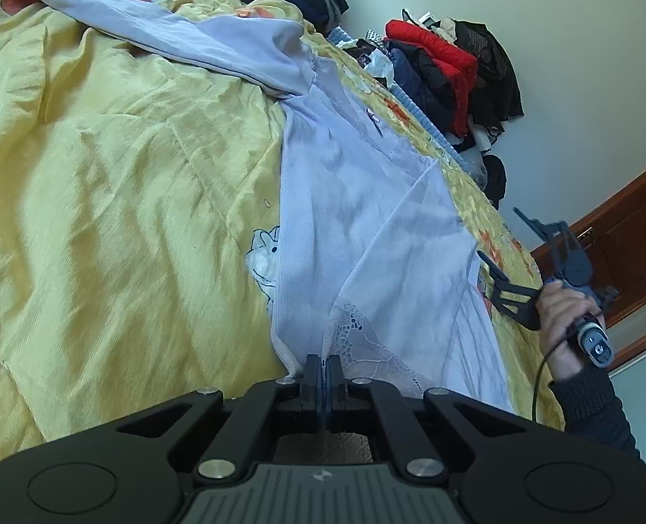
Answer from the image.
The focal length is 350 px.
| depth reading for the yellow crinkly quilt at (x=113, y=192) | 0.124 m |
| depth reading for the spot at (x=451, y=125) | 1.708 m |
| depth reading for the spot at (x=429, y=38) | 1.522 m |
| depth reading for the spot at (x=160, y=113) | 0.169 m |
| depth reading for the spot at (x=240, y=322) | 0.142 m |
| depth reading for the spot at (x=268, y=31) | 0.293 m |
